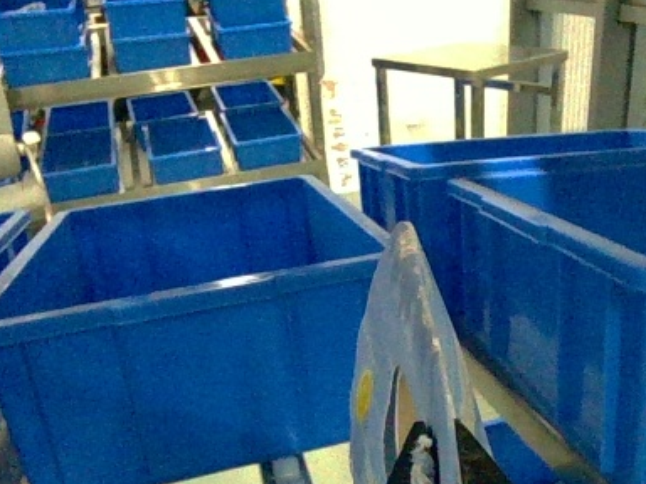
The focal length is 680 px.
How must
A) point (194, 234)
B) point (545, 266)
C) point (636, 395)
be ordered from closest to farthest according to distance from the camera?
point (636, 395) < point (545, 266) < point (194, 234)

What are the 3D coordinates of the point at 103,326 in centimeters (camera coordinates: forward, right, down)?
(51.4, -16.2, 6.4)

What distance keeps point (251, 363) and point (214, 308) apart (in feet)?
0.190

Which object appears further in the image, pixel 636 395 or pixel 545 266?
pixel 545 266

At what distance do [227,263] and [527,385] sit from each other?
1.553 ft

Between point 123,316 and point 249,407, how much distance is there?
5.17 inches

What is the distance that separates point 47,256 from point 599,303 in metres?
0.573

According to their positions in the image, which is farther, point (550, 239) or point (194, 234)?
point (194, 234)

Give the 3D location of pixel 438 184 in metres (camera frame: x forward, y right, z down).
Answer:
(0.718, 0.122, -0.061)

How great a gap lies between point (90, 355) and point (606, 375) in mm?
369

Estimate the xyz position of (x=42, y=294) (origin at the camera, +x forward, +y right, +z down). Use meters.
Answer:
(0.670, -0.268, 0.052)

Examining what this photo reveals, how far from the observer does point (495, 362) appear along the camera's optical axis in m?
0.641

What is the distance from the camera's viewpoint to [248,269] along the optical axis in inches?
36.64

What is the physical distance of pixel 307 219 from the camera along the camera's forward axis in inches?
36.30

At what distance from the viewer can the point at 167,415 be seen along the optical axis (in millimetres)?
547

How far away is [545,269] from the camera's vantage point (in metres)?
0.491

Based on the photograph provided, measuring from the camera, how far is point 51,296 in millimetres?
710

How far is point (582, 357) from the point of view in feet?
1.477

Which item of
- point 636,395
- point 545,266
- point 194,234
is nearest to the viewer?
point 636,395

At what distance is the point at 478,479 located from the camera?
0.078 meters

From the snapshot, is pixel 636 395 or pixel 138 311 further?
pixel 138 311

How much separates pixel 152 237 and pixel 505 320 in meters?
0.494

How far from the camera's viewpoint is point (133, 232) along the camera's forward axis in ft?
2.941
